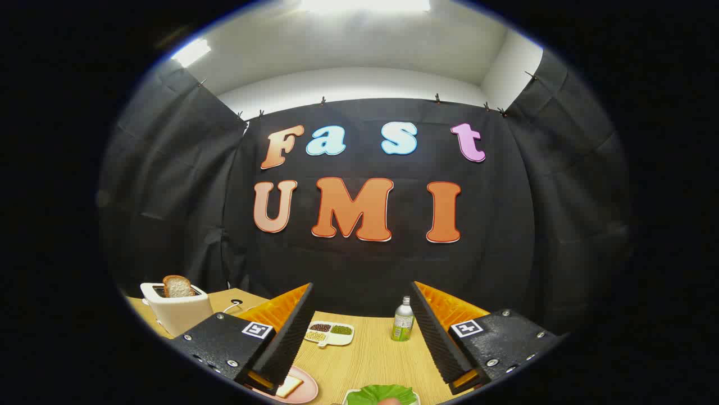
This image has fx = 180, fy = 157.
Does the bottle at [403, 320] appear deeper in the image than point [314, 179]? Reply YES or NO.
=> NO
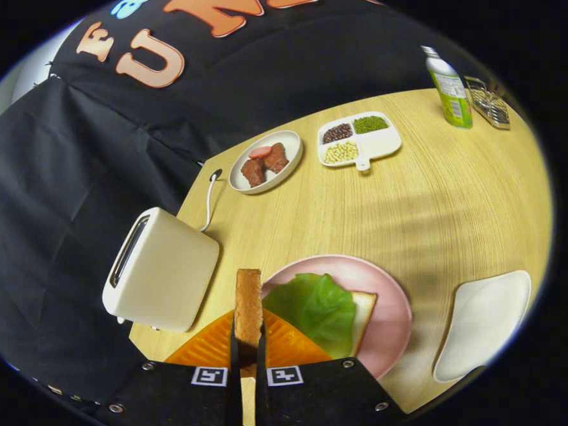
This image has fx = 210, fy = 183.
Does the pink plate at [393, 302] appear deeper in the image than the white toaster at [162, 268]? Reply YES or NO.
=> NO
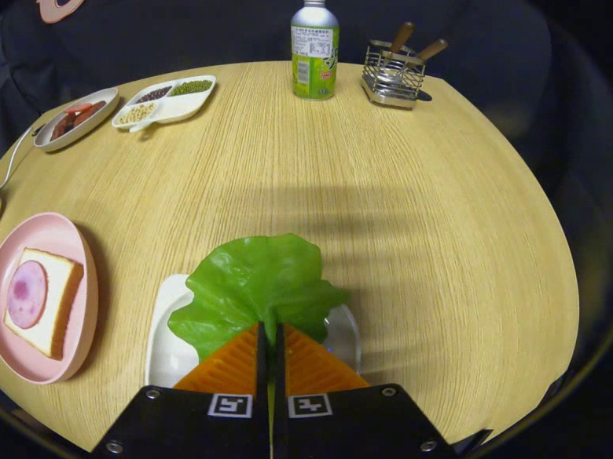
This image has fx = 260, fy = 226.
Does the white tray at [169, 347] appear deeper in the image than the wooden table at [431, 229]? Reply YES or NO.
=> NO
